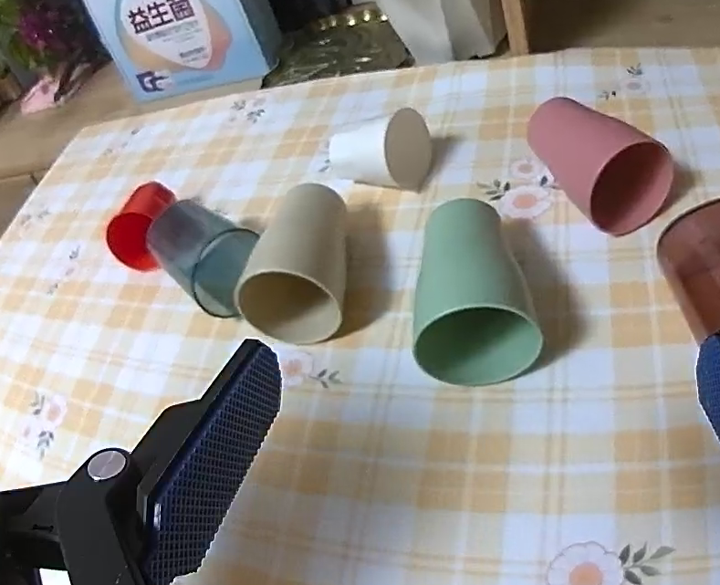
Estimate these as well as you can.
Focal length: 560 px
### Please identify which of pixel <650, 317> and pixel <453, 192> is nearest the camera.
pixel <650, 317>

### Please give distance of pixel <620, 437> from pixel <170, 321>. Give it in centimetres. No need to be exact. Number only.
35

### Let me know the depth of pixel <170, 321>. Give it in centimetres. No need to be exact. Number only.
46

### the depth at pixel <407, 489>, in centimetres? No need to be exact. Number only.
31

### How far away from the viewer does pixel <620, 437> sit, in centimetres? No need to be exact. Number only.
28

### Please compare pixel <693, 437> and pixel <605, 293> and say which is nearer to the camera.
pixel <693, 437>

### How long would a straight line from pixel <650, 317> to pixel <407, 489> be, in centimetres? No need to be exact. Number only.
18

